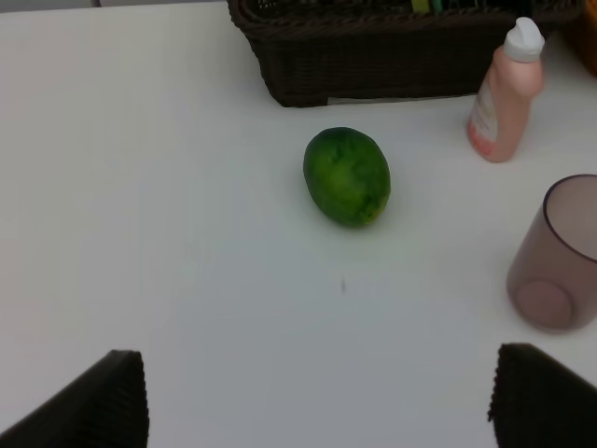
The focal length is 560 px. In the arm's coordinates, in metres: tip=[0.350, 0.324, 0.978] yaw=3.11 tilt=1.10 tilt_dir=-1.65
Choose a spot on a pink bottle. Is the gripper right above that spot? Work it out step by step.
Pink bottle: pixel (504, 94)
Spot straight below the gripper: below the image
Error right in the image ≈ 0.168 m
Error up in the image ≈ 0.302 m
Image right, in the arm's axes = (cos(yaw), sin(yaw)) = (cos(3.11), sin(3.11)) = (-1.000, 0.032)
Image up, in the arm's axes = (-sin(yaw), cos(yaw)) = (-0.032, -1.000)
Move = error right · image right + error up · image up = 0.168 · (-1.000, 0.032) + 0.302 · (-0.032, -1.000) = (-0.178, -0.297) m
New position = tip + move = (0.350, 0.324) + (-0.178, -0.297) = (0.172, 0.027) m
Distance to move = √((-0.178)² + (-0.297)²) = 0.346 m
Lined up (within 0.02 m)? 0.346 ≥ 0.02, so no
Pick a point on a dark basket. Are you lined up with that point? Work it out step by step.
Dark basket: pixel (373, 66)
Spot straight below the gripper: below the image
Error right in the image ≈ 0.076 m
Error up in the image ≈ 0.369 m
Image right, in the arm's axes = (cos(yaw), sin(yaw)) = (cos(3.11), sin(3.11)) = (-1.000, 0.032)
Image up, in the arm's axes = (-sin(yaw), cos(yaw)) = (-0.032, -1.000)
Move = error right · image right + error up · image up = 0.076 · (-1.000, 0.032) + 0.369 · (-0.032, -1.000) = (-0.088, -0.367) m
New position = tip + move = (0.350, 0.324) + (-0.088, -0.367) = (0.262, -0.043) m
Distance to move = √((-0.088)² + (-0.367)²) = 0.377 m
Lined up (within 0.02 m)? 0.377 ≥ 0.02, so no
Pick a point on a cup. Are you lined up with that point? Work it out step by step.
Cup: pixel (558, 258)
Spot straight below the gripper: below the image
Error right in the image ≈ 0.161 m
Error up in the image ≈ 0.144 m
Image right, in the arm's axes = (cos(yaw), sin(yaw)) = (cos(3.11), sin(3.11)) = (-1.000, 0.032)
Image up, in the arm's axes = (-sin(yaw), cos(yaw)) = (-0.032, -1.000)
Move = error right · image right + error up · image up = 0.161 · (-1.000, 0.032) + 0.144 · (-0.032, -1.000) = (-0.166, -0.139) m
New position = tip + move = (0.350, 0.324) + (-0.166, -0.139) = (0.184, 0.185) m
Distance to move = √((-0.166)² + (-0.139)²) = 0.217 m
Lined up (within 0.02 m)? 0.217 ≥ 0.02, so no
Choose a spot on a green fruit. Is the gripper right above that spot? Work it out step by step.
Green fruit: pixel (347, 175)
Spot straight below the gripper: below the image
Error right in the image ≈ 0.047 m
Error up in the image ≈ 0.243 m
Image right, in the arm's axes = (cos(yaw), sin(yaw)) = (cos(3.11), sin(3.11)) = (-1.000, 0.032)
Image up, in the arm's axes = (-sin(yaw), cos(yaw)) = (-0.032, -1.000)
Move = error right · image right + error up · image up = 0.047 · (-1.000, 0.032) + 0.243 · (-0.032, -1.000) = (-0.055, -0.241) m
New position = tip + move = (0.350, 0.324) + (-0.055, -0.241) = (0.295, 0.083) m
Distance to move = √((-0.055)² + (-0.241)²) = 0.247 m
Lined up (within 0.02 m)? 0.247 ≥ 0.02, so no
